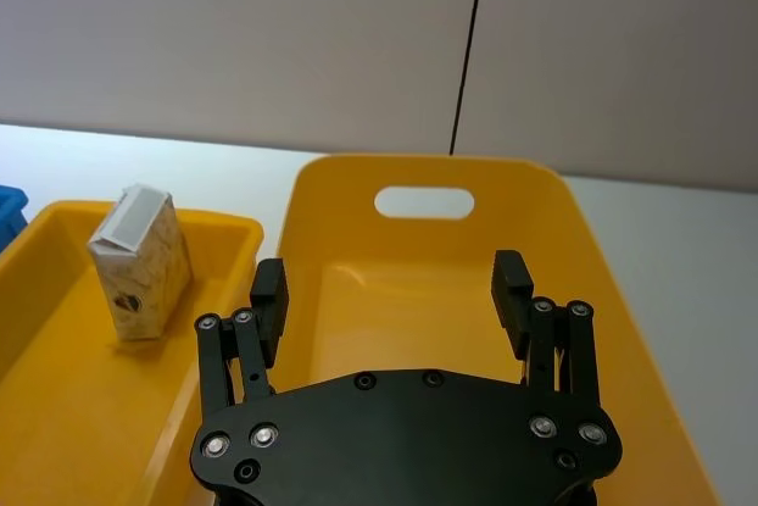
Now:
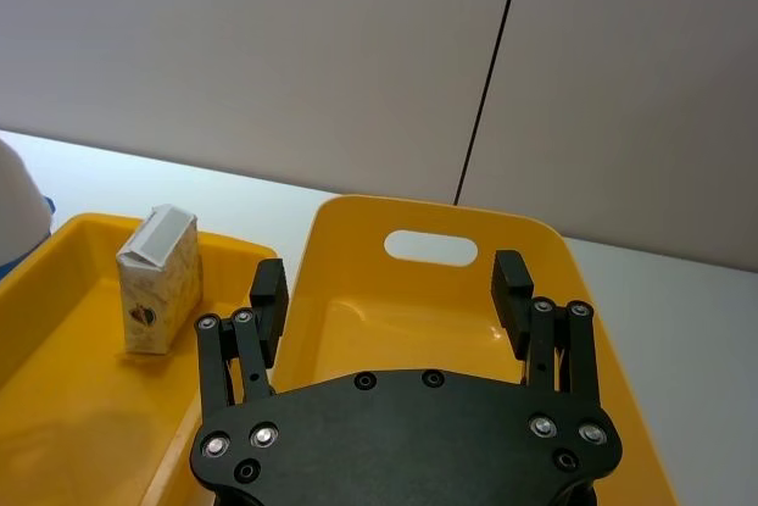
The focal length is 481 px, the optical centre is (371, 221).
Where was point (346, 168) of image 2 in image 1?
[332, 126]
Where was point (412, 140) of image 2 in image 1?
[398, 89]
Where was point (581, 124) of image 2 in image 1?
[578, 55]
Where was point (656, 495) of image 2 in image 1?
[673, 447]
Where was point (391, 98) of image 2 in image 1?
[371, 45]
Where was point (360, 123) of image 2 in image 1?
[341, 76]
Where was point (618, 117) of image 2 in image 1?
[617, 43]
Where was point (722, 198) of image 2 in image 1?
[732, 120]
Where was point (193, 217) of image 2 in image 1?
[167, 195]
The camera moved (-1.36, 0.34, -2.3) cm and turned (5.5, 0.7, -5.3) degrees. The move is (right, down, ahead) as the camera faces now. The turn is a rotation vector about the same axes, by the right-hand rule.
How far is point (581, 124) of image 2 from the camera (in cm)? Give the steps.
In image 1: (578, 55)
Lens distortion: small
Without the rotation = (578, 55) rotated by (-5.5, -0.7, 5.3) degrees = (578, 125)
Disparity in x = 578 - 581 = -3 px, too small to triangulate
Estimated depth ~ 52.8 cm
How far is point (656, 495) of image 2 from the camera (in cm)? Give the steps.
In image 1: (673, 447)
Lens distortion: small
Without the rotation = (673, 447) rotated by (-5.5, -0.7, 5.3) degrees = (656, 533)
Disparity in y = 533 - 495 = 38 px
Pixels from centre = 533 - 221 = 312 px
Depth = (focal length * move down - pixels from centre * move ahead) / disparity = (481 * 0.34 - 312 * (-2.3)) / 38 = (163.54 - (-717.6)) / 38 = 881.14 / 38 = 23.2 cm
